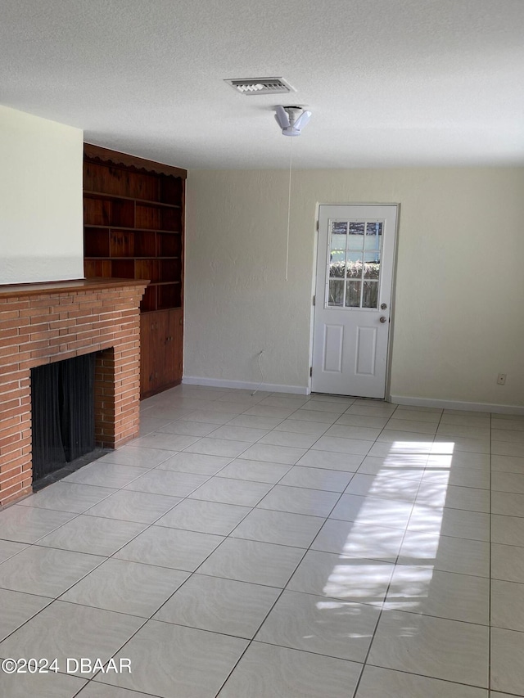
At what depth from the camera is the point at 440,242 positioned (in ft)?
20.8

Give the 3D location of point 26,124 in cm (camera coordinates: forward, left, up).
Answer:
(431, 156, 149)

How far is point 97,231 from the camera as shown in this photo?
6.11 meters

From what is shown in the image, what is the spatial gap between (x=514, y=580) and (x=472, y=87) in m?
2.41

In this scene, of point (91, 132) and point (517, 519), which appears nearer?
point (517, 519)

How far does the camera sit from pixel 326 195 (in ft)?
21.8

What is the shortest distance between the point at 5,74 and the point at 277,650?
9.86 feet

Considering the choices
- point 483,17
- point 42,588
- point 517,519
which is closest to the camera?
point 483,17

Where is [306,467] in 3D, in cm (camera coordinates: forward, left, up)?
(458, -31, -84)

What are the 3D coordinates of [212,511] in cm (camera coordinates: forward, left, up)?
(375, 29, -94)

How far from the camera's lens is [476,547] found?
337cm

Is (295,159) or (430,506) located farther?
(295,159)

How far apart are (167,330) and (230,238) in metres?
1.21

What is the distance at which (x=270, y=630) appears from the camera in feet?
8.47

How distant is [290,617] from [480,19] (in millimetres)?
2417

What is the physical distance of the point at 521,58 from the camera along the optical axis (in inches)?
109

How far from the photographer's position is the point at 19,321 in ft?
12.4

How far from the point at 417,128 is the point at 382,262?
234 centimetres

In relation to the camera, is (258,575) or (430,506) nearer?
(258,575)

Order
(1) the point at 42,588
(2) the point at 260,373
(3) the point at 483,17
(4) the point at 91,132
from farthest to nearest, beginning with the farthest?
(2) the point at 260,373 → (4) the point at 91,132 → (1) the point at 42,588 → (3) the point at 483,17

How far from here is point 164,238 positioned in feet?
23.3

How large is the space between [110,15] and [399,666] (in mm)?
2638

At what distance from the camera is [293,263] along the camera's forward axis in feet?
22.5
